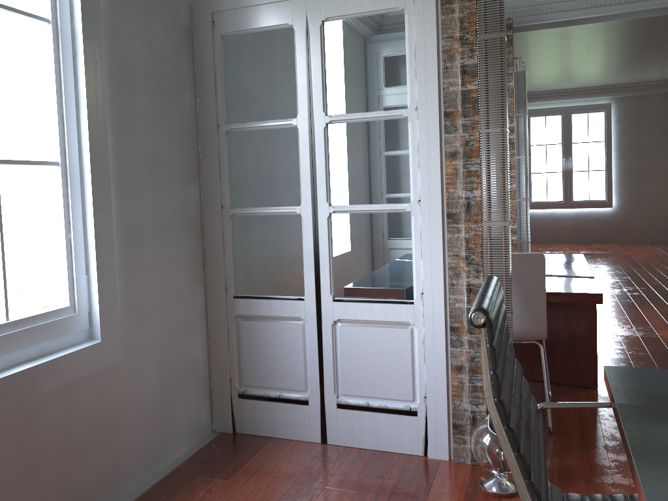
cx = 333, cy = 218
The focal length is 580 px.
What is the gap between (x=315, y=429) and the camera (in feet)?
9.45

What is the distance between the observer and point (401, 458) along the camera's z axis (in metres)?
2.68

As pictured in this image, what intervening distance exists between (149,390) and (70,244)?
2.54 ft

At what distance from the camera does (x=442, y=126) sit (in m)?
2.57

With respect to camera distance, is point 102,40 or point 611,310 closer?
point 102,40

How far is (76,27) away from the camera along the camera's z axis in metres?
2.31

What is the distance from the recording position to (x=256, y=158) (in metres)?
2.92

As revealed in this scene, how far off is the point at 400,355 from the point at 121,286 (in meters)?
1.29

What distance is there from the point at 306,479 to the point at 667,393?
1622 millimetres

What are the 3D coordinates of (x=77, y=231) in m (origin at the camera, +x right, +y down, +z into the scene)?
(-1.03, 0.06, 2.32)

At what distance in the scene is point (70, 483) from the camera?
2176 mm

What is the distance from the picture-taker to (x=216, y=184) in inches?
117

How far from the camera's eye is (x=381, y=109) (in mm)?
2680

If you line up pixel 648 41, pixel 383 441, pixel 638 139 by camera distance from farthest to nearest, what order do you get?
1. pixel 638 139
2. pixel 648 41
3. pixel 383 441

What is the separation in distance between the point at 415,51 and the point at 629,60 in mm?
7443

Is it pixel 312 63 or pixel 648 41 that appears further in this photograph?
pixel 648 41

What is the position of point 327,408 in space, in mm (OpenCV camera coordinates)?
(-31, 940, 2851)

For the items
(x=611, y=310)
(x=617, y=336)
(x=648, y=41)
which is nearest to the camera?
(x=617, y=336)

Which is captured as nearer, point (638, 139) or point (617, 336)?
point (617, 336)

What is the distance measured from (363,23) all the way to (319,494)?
2080 millimetres

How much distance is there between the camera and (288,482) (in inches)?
98.8

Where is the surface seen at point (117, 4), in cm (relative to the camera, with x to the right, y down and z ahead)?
(-92, -91, 246)

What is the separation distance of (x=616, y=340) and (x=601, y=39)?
4397 mm
